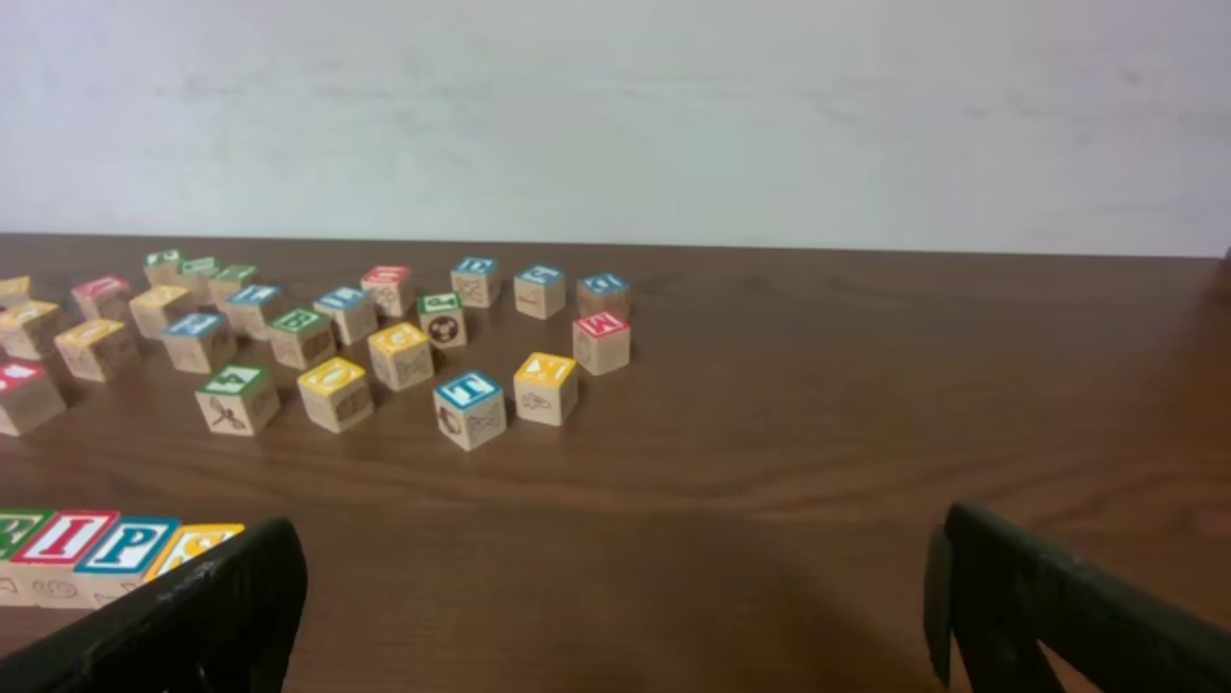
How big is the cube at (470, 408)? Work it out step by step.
Physical size ≈ 3.9 cm
Edges: (456, 379), (486, 440)
Size in pixels = √((486 − 456)² + (440 − 379)²) = 68 px
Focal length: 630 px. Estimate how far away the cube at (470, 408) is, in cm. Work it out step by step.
Depth = focal length × physical size / size in pixels = 630 × 3.9 / 68 = 36.1 cm
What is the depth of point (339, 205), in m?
0.617
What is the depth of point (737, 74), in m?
0.542
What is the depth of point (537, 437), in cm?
36.9
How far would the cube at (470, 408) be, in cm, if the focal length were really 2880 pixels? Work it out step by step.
Depth = focal length × physical size / size in pixels = 2880 × 3.9 / 68 = 165.2 cm
